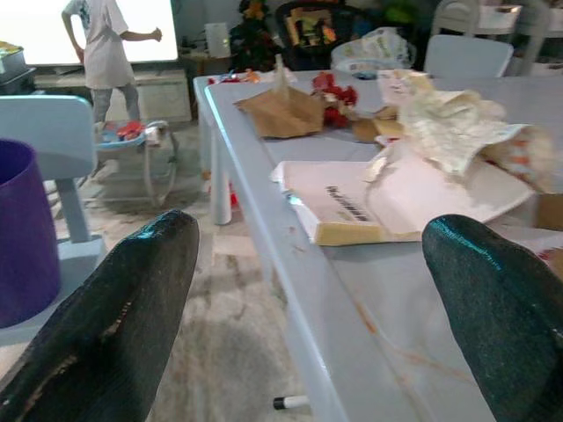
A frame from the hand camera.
**Question:** Pick the nearer of the white sheet at pixel (387, 198) and point (534, 322).
**Answer:** Point (534, 322).

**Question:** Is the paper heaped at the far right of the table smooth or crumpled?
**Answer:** Crumpled

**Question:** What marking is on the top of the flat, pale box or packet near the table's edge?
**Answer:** It has a line of dark printed lettering that is too blurry to read.

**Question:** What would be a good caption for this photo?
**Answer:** A cluttered pale table in a room, with a person standing in front of a bright screen in the background.

**Question:** How far does point (256, 301) sit from point (534, 322) in centimetres?
**Answer:** ~110.3 cm.

